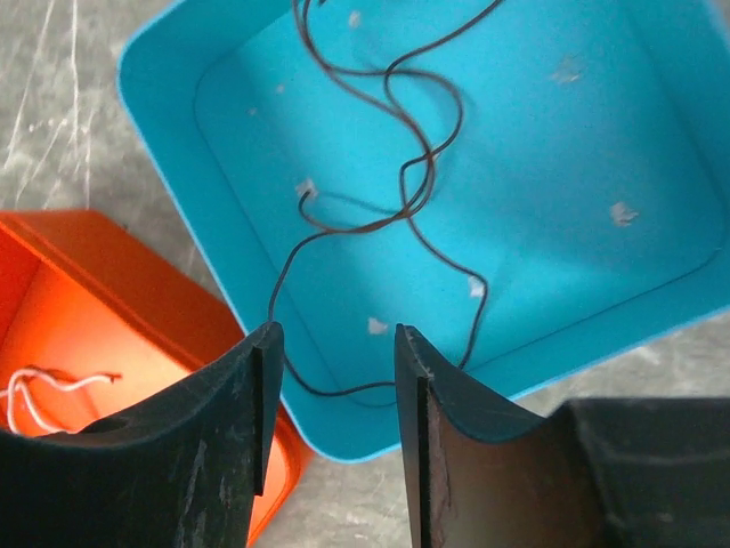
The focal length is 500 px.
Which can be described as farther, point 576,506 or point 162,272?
point 162,272

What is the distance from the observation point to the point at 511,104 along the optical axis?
0.210m

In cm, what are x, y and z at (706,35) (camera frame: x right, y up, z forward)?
(10.5, 7.3, 15.1)

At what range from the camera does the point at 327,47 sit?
8.72 inches

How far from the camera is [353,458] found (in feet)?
0.615

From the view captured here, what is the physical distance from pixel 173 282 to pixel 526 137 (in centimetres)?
17.8

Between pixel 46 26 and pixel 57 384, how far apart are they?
193 mm

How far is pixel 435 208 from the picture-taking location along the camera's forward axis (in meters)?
0.223

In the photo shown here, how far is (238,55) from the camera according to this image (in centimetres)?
23.0

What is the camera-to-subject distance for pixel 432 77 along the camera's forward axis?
0.705 ft

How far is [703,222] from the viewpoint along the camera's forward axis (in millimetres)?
201

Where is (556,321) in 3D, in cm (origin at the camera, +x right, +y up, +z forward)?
(8.4, -2.1, 22.0)

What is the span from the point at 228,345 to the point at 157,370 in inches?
2.59

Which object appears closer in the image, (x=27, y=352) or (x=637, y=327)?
(x=637, y=327)

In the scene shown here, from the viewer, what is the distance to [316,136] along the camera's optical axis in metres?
0.229

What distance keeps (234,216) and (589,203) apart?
0.157m

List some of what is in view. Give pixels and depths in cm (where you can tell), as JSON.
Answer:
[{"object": "teal bin", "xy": [573, 171], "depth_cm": 20.9}, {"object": "orange bin", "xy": [14, 297], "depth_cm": 26.7}, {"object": "white cable", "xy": [26, 396]}]

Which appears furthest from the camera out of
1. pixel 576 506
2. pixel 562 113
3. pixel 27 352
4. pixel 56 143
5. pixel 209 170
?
pixel 27 352
